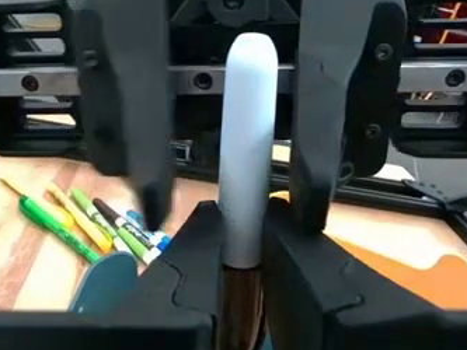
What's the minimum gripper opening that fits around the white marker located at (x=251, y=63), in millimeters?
approximately 10 millimeters
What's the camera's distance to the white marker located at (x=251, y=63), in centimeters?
approximately 9.3 centimeters
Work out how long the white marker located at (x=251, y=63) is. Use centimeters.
approximately 5.0 centimeters
